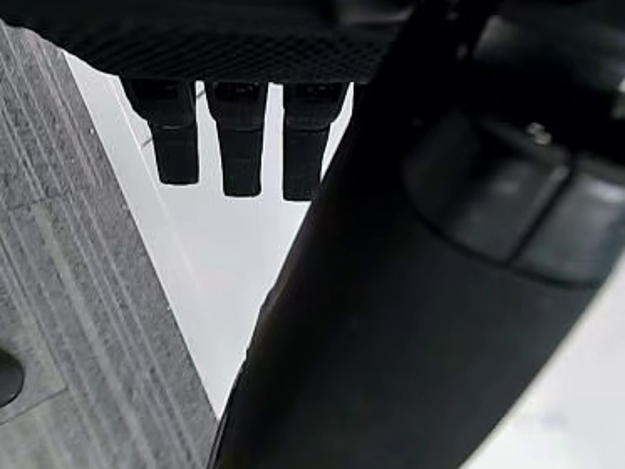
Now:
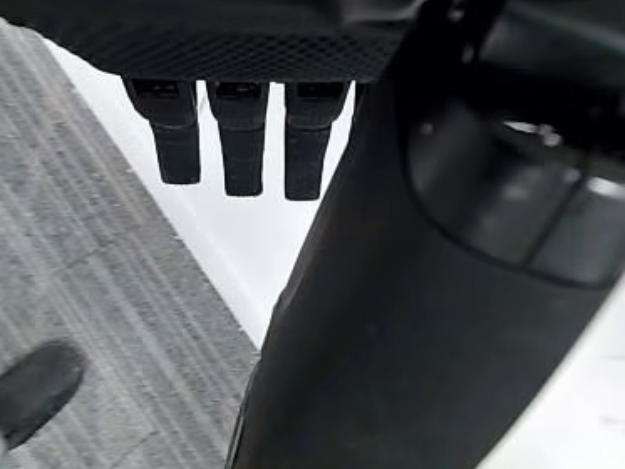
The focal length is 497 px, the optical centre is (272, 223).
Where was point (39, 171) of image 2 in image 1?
[0, 107]
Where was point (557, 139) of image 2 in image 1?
on the gripper
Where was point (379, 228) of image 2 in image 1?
on the gripper
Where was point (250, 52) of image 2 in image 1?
on the gripper
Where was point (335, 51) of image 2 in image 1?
on the gripper
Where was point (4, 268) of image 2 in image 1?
out of view
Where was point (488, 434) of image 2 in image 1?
on the gripper
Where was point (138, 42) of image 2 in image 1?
on the gripper
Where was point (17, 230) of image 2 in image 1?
out of view
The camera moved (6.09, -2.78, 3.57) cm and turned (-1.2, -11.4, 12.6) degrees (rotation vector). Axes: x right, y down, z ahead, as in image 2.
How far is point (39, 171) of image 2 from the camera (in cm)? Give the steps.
Same point in image 1: (0, 107)
Lens distortion: small
Without the rotation = (0, 107) rotated by (1.2, 11.4, -12.6) degrees = (98, 153)
Disparity in x = 98 − 39 = 59 px
Pixels from centre = 98 − 272 = -174 px
Depth = (focal length × move right − pixels from centre × move ahead) / disparity = (497 × 6.09 − (-174) × 3.57) / 59 = (3026.73 − (-621.18)) / 59 = 3647.91 / 59 = 61.8 cm
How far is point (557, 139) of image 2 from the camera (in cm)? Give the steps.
Same point in image 1: it moves with the camera, so can't triangulate
Estimated depth ≈ 4.3 cm
